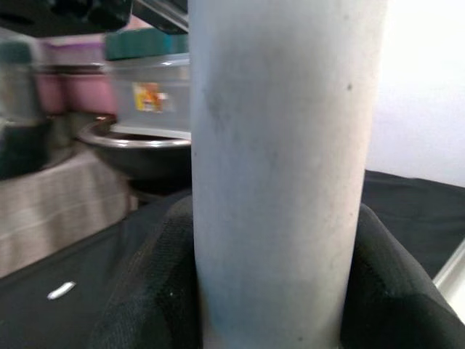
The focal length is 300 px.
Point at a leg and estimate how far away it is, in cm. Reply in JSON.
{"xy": [280, 168], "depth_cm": 5.1}
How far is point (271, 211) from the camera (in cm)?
5.2
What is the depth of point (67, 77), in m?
0.837
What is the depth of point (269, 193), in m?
0.052
